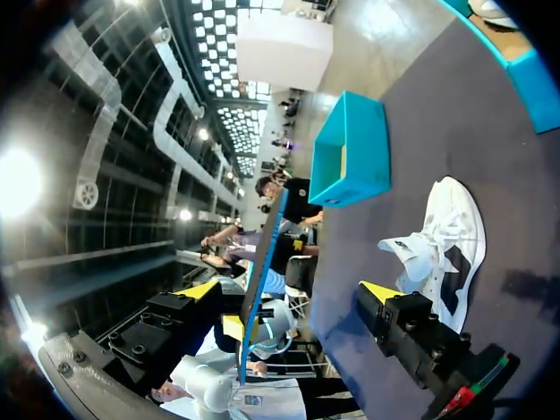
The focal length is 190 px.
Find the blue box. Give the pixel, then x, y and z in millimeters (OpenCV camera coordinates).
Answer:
[350,153], at (172, -142, 430)

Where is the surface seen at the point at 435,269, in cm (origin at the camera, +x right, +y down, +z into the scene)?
(19.3, 7.3, 16.7)

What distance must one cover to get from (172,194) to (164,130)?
7.489 feet

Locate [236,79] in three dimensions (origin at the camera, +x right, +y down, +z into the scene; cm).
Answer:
(-162.6, -472.3, 547.7)

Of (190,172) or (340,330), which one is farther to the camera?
(190,172)

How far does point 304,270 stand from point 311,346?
7.053 ft

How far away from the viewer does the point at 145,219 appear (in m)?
4.74

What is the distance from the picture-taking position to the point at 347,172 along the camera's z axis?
0.42 meters

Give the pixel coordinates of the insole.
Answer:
[260, 265]

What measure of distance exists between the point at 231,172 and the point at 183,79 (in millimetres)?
4367

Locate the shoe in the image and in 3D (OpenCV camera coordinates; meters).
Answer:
(445, 241), at (0.217, 0.040, 0.175)

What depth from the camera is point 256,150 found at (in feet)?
24.79

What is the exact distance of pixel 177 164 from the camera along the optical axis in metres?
5.80

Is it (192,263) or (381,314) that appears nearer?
(381,314)

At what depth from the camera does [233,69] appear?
4.98 meters

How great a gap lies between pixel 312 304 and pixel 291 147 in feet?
21.91

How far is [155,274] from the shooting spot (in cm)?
507.0

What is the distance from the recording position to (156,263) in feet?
17.16

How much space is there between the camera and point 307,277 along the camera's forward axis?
1.63 meters

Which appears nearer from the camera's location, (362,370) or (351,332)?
(362,370)
